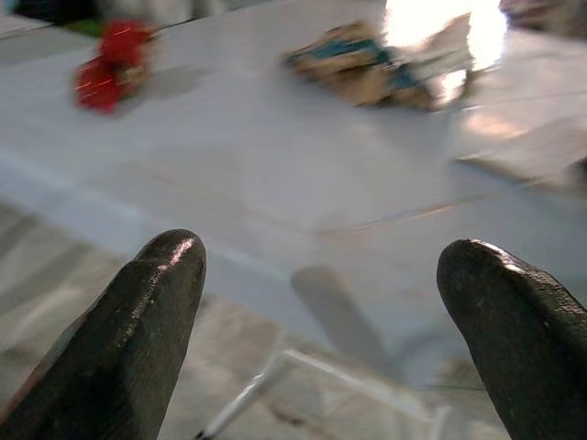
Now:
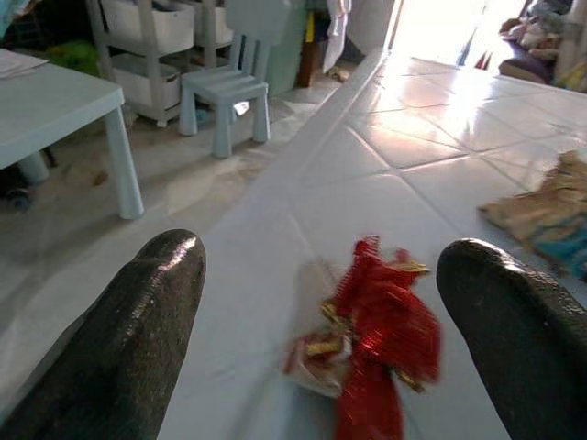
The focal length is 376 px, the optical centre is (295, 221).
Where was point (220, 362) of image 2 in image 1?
[29, 70]
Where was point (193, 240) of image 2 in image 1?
on the gripper
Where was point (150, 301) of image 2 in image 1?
on the gripper
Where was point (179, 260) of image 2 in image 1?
on the gripper
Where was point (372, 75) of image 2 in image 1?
out of view
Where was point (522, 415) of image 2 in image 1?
on the gripper
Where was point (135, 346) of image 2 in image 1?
on the gripper
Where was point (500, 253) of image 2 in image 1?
on the gripper
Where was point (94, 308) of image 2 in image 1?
on the gripper
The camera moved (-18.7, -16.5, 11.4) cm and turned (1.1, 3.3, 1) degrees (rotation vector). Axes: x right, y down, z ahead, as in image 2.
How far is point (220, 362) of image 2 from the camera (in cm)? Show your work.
Match in image 1: (29, 70)
Lens distortion: small
With the camera's turn undone = (29, 70) rotated by (-1.1, -3.3, -1) degrees = (-5, 77)
Disparity in y = 77 - 362 = -285 px
Pixels from centre = 77 - 221 = -144 px
Depth = (focal length × move down - pixels from centre × move ahead) / disparity = (376 × (-16.5) - (-144) × 11.4) / (-285) = (-6204 - (-1641.6)) / (-285) = -4562.4 / (-285) = 16.0 cm
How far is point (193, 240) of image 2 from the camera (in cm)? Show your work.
Match in image 1: it moves with the camera, so can't triangulate
Depth ≈ 9.5 cm
